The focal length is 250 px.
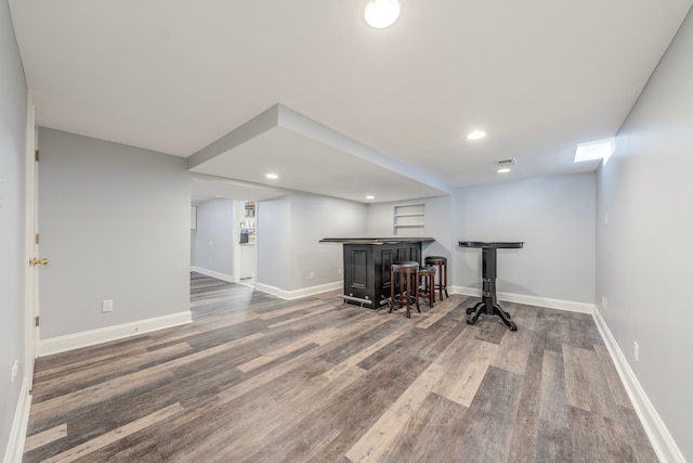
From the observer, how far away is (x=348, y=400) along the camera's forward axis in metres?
1.85

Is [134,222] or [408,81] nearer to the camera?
[408,81]

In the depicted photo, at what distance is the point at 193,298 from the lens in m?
4.66

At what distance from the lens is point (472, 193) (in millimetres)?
5055

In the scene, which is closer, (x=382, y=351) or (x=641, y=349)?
(x=641, y=349)

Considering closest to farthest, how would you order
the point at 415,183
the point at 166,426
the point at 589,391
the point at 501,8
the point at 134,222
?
1. the point at 501,8
2. the point at 166,426
3. the point at 589,391
4. the point at 134,222
5. the point at 415,183

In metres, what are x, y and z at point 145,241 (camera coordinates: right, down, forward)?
(-2.44, 0.12, 3.09)

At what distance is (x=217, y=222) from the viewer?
22.4 ft

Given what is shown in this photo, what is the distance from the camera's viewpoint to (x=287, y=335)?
9.89ft

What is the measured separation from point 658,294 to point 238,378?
116 inches

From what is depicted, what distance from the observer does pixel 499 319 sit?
361 cm

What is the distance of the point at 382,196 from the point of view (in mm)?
5484

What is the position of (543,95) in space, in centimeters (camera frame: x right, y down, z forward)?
(143, -99, 185)

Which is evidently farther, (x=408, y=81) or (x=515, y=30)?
(x=408, y=81)

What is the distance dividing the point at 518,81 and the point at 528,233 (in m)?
3.56

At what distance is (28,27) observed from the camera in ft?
4.28

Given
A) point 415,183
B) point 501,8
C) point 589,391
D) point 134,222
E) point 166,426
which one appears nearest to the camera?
point 501,8

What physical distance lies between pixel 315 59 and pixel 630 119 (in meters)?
2.55

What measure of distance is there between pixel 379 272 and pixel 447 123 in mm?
2658

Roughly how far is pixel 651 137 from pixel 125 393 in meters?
4.09

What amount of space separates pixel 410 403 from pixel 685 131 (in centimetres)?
216

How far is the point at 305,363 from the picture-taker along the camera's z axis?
2365mm

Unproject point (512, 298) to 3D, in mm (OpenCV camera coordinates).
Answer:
(2992, 1208, 4586)
